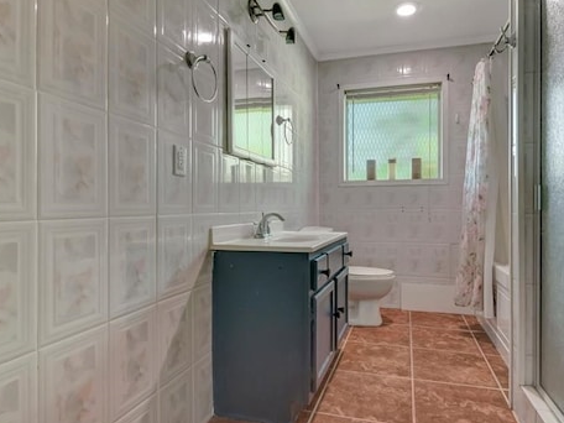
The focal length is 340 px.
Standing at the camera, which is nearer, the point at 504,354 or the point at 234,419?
the point at 234,419

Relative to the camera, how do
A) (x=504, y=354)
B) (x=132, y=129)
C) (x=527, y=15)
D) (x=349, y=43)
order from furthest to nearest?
(x=349, y=43), (x=504, y=354), (x=527, y=15), (x=132, y=129)

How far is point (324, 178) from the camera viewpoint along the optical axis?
11.2 ft

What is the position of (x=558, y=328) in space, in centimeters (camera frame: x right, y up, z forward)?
(106, -45, 121)

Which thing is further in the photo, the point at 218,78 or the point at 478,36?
the point at 478,36

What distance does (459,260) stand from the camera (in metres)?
2.61

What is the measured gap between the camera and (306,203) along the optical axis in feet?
10.0

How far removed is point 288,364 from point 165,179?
895 millimetres

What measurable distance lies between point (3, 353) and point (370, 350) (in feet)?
6.37

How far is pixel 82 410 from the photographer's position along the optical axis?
998mm

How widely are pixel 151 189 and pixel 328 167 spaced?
7.79ft

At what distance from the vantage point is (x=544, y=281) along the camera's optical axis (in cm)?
132

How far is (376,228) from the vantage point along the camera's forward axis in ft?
10.6

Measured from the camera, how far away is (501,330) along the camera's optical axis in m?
2.10

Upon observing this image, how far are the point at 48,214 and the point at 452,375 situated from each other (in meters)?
2.01

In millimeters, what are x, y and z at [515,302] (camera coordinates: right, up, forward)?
(1038, -403, 1426)

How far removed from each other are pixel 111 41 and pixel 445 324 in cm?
282

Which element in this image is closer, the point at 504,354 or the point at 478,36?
the point at 504,354

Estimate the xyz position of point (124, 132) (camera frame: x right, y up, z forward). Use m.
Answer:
(-0.48, 0.24, 1.11)

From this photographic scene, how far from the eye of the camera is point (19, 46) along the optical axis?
82cm

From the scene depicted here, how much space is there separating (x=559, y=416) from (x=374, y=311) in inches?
60.6

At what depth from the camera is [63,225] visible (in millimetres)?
934

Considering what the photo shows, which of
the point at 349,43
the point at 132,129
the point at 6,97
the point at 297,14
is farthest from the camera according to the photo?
the point at 349,43
